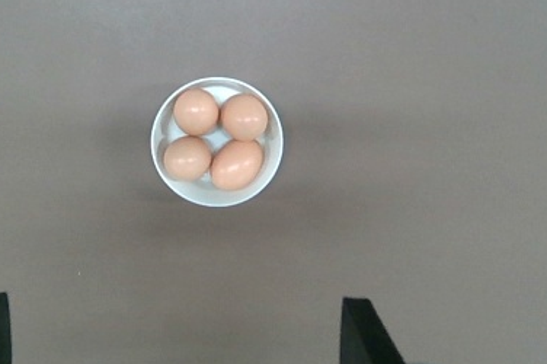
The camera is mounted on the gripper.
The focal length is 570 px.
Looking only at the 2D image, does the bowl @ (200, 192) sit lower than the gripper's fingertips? no
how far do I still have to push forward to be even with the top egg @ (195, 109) roughly 34.2 cm
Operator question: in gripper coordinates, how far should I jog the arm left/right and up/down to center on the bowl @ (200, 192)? left by 0.2 cm, down by 6.4 cm
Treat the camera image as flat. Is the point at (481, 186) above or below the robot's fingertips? above
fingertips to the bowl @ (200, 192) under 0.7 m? yes
